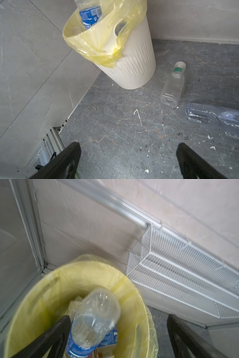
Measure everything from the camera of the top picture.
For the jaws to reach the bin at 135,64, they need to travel 3 centimeters to the right, 0 centimeters up and 28 centimeters forward.
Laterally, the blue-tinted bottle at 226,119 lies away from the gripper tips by 28 centimeters to the right.
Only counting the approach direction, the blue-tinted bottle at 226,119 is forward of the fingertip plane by 15 centimeters.
